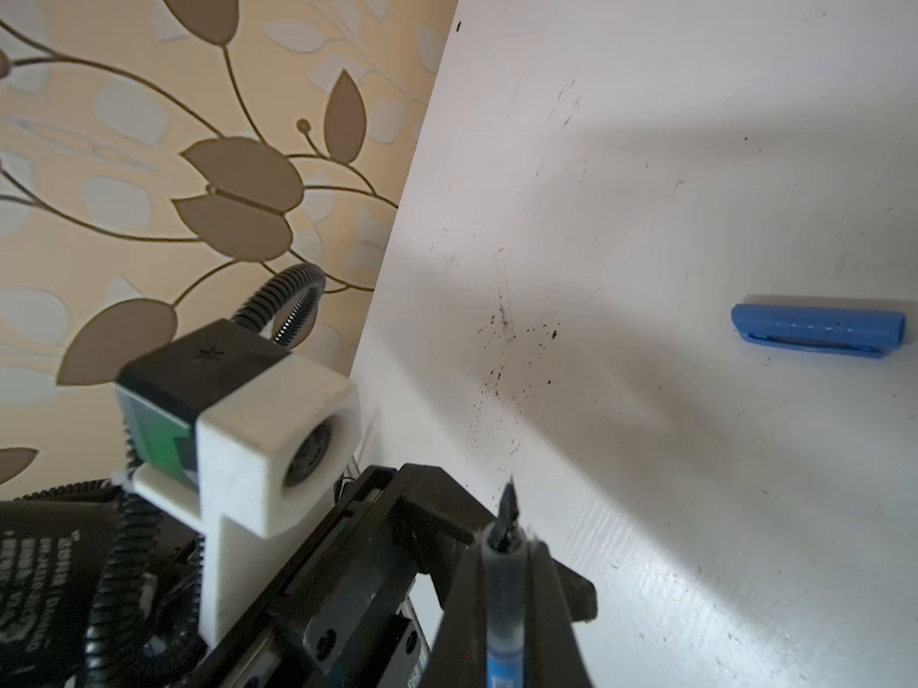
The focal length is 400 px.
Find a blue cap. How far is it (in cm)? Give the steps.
Pixel: (851, 332)
Endpoints: (816, 352), (819, 307)
Size in pixels = √((819 − 816)² + (352 − 307)²) = 45 px
True size ≈ 1.8 cm
Distance from the camera = focal length × true size / size in pixels = 400 × 1.8 / 45 = 16.0 cm
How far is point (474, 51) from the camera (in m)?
0.467
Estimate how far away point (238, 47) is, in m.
0.484
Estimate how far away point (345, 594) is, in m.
0.131
